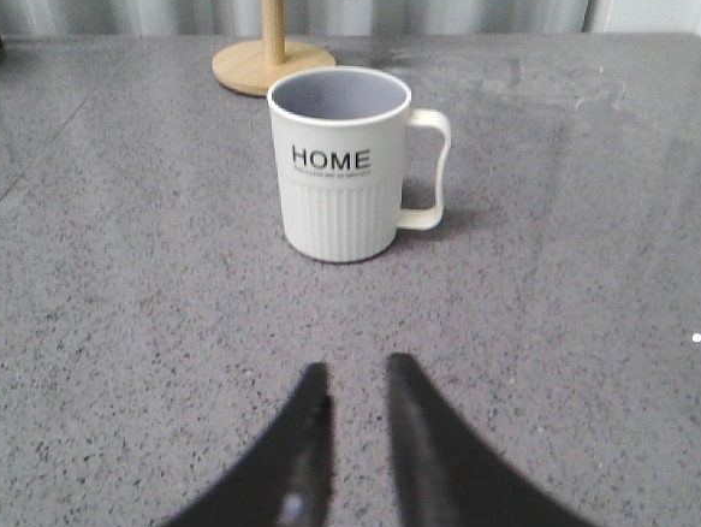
The spot at (514,40) sits 72 cm from the camera.
In this photo, of the spot at (669,493) and the spot at (123,323), the more distant one is the spot at (123,323).
The image puts the spot at (89,194) at a depth of 43 cm.
The distance from the camera to the spot at (575,467) is 26 cm.
The distance from the spot at (514,40) to the spot at (123,323) is 59 cm.
The depth of the spot at (473,277) is 36 cm.
The distance from the camera to the spot at (302,214) is 36 cm.
